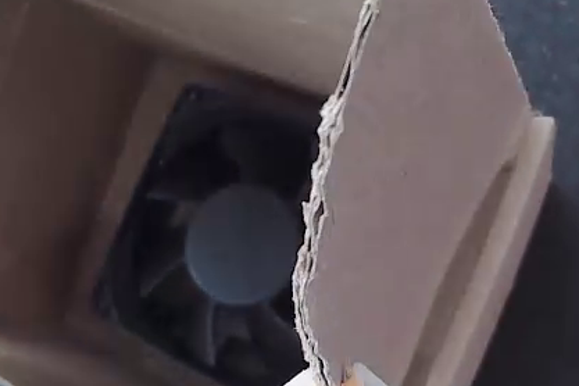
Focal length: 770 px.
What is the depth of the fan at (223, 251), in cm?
29.7
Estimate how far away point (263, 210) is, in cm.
27.0
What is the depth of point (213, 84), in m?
0.30
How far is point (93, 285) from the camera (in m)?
0.32
